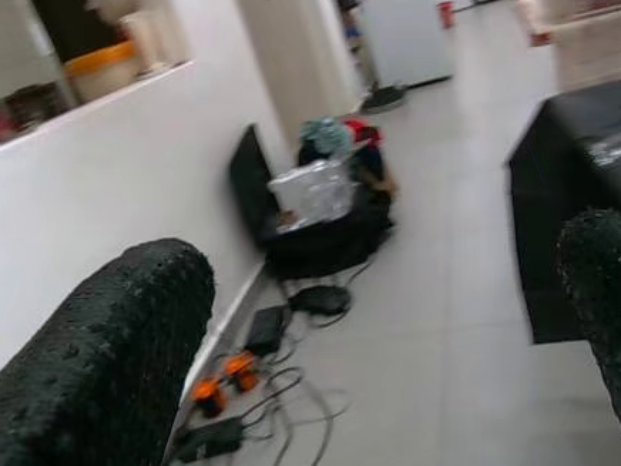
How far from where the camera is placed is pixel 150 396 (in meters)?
0.08

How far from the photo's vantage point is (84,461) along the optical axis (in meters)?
0.06

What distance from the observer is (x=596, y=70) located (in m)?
1.22

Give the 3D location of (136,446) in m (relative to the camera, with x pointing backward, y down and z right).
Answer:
(-0.074, 0.026, -0.021)

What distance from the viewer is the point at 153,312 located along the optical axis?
0.08 metres

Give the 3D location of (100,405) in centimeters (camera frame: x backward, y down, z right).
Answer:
(-6.6, 1.9, -2.3)

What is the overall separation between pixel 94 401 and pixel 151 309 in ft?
0.06

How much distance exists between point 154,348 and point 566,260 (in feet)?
0.23

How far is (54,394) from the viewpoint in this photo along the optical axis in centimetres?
6.3

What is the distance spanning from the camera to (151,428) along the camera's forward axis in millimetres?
78

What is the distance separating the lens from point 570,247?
97mm

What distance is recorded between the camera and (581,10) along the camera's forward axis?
122.0cm

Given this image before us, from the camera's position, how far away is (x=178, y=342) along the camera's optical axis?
0.09 metres

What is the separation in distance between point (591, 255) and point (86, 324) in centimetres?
7.4

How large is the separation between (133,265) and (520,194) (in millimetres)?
862

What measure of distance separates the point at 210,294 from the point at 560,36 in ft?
4.33

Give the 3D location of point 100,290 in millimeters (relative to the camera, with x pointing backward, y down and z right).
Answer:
(-80, 8, -28)
